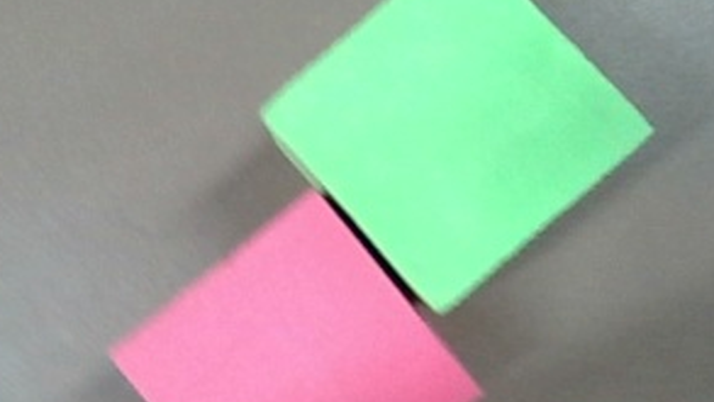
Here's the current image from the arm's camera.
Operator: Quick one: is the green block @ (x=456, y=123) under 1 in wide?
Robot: no
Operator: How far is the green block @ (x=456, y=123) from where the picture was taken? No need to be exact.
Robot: 8 in
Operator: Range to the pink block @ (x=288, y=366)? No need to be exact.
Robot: 8 in
